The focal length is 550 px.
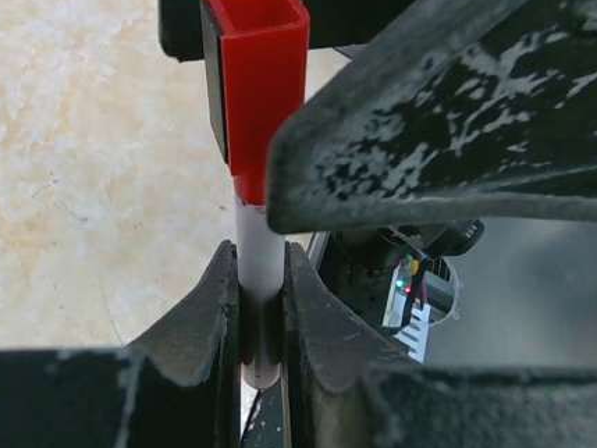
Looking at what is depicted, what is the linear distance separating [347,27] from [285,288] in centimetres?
5.4

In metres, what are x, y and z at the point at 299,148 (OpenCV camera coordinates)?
(0.000, -0.008, 0.054)

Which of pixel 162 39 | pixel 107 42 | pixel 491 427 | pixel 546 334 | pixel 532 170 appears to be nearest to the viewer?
pixel 491 427

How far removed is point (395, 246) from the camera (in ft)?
1.51

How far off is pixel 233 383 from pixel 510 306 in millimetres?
518

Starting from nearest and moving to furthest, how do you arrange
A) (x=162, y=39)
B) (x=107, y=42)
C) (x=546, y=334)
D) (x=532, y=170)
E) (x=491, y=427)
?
1. (x=491, y=427)
2. (x=532, y=170)
3. (x=162, y=39)
4. (x=107, y=42)
5. (x=546, y=334)

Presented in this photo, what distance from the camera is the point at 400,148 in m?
0.06

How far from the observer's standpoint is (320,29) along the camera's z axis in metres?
0.10

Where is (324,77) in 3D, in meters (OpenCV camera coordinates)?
(0.030, -0.166, 0.609)

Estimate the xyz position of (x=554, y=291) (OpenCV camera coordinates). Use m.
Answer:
(0.272, 0.071, 0.601)

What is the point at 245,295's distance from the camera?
111 millimetres

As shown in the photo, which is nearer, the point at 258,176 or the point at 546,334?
the point at 258,176

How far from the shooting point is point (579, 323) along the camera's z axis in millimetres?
593

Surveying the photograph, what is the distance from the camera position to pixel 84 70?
481 millimetres

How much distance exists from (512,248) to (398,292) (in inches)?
6.98

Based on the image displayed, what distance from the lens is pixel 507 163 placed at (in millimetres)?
62

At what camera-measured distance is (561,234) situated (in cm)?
65.3

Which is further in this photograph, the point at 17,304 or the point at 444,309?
the point at 444,309

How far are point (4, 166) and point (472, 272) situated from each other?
1.456 ft

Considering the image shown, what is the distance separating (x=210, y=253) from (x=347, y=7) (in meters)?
0.37

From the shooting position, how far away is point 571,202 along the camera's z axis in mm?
69

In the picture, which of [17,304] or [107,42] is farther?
[107,42]
